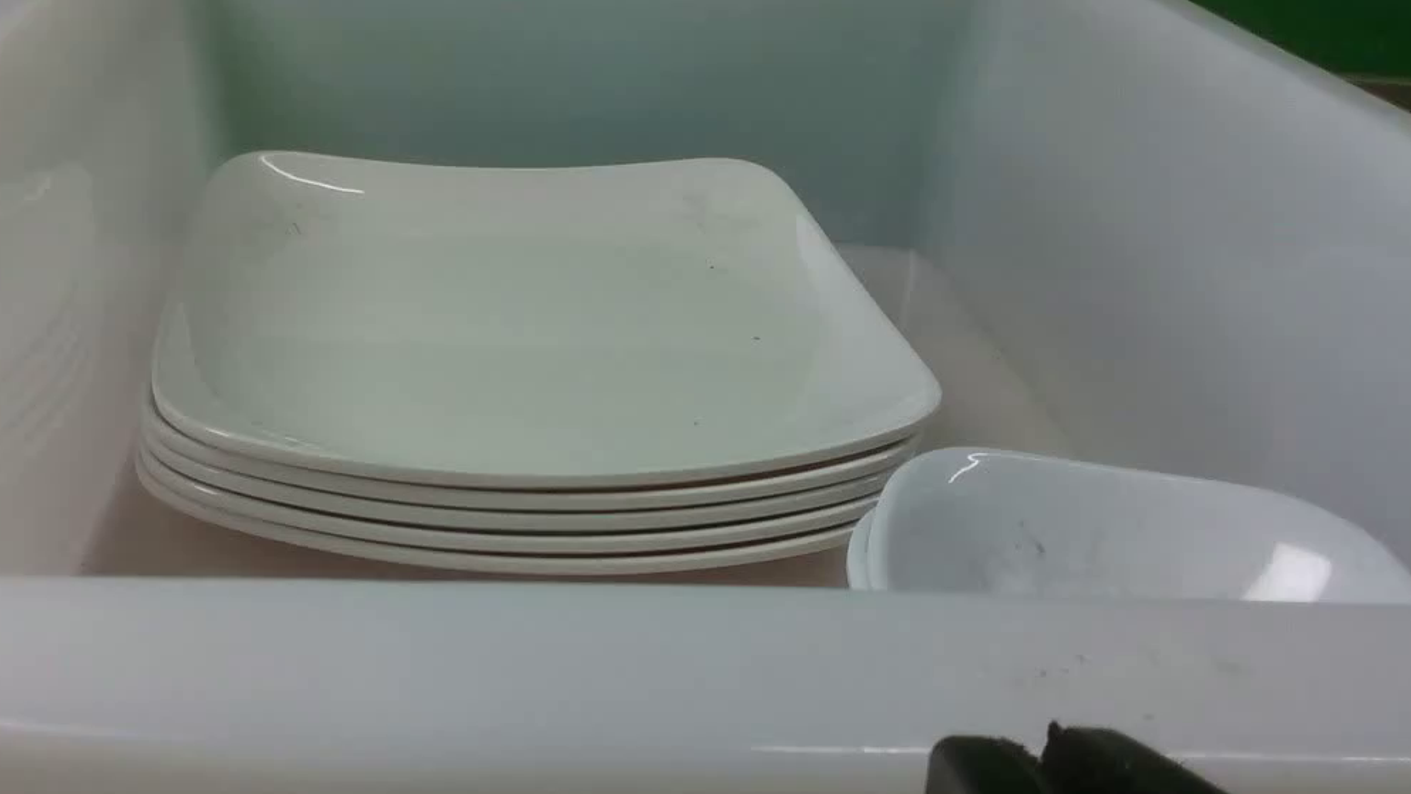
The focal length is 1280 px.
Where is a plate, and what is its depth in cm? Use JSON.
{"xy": [449, 325], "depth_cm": 44.6}
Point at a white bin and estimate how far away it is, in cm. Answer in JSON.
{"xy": [26, 780], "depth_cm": 14.6}
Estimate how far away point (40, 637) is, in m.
0.153
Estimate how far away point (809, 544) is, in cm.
36.1
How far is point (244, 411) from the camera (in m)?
0.386
